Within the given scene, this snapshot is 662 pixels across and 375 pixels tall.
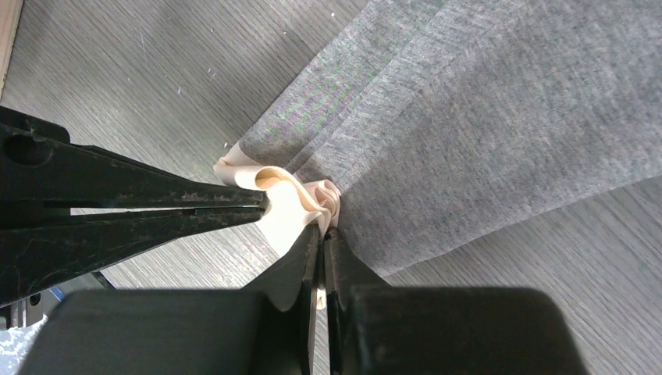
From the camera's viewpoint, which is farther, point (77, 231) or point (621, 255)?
point (621, 255)

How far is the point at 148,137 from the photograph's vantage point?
184mm

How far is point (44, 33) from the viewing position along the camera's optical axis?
0.607 feet

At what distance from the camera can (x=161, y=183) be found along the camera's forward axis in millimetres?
110

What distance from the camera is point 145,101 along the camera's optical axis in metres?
0.175

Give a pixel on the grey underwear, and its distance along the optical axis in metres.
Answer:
(468,117), 0.111 metres

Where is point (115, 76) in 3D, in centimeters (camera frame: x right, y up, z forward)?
(-11.2, 6.1, 17.7)

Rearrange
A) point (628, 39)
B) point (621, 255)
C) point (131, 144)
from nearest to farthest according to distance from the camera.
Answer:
point (628, 39), point (621, 255), point (131, 144)

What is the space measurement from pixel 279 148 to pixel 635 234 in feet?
0.440

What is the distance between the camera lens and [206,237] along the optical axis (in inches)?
7.70

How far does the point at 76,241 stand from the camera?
0.091 metres

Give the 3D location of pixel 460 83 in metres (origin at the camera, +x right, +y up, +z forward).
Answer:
(0.043, 0.035, 0.109)

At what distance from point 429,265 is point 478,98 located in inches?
2.89

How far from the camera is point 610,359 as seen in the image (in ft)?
0.434

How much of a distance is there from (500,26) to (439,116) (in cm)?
3.1

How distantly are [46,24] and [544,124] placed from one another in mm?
244

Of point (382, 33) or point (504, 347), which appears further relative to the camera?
point (382, 33)

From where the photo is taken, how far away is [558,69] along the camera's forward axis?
3.85 inches
